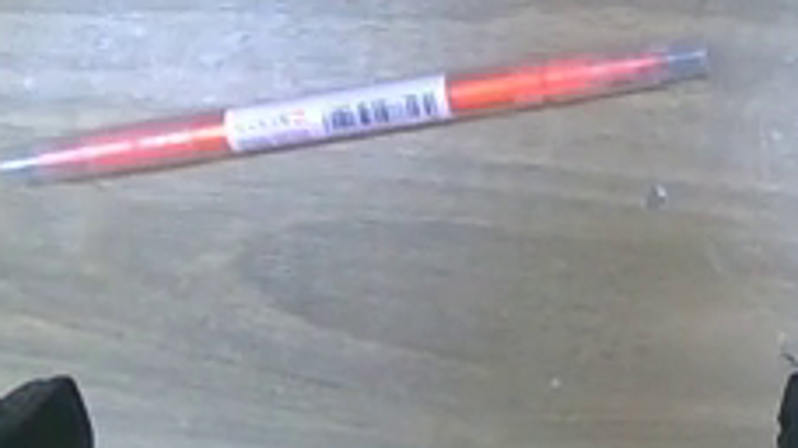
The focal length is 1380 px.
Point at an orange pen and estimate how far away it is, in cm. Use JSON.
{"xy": [421, 99], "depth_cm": 29.6}
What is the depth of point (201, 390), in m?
0.305
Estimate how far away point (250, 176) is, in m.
0.303
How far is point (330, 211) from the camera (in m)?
0.300
